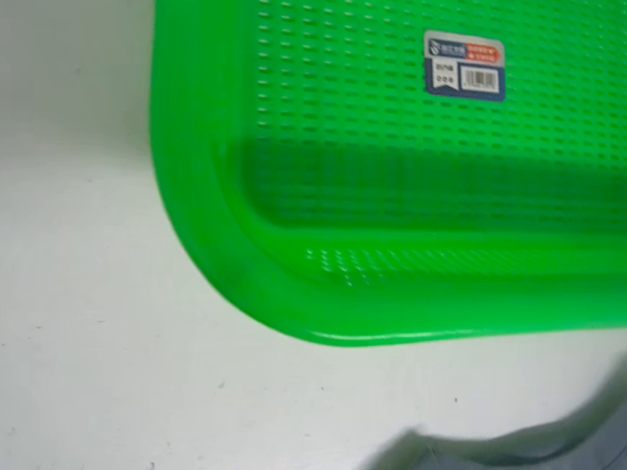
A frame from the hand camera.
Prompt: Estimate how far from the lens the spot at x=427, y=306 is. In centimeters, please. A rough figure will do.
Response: 17 cm

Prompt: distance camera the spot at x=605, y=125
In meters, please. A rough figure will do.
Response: 0.32 m

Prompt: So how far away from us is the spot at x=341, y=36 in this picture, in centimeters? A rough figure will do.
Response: 26 cm

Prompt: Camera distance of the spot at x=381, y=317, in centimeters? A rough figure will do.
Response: 16 cm

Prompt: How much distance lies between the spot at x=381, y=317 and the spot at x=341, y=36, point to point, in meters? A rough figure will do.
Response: 0.16 m

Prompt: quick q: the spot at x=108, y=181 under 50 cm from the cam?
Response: Yes

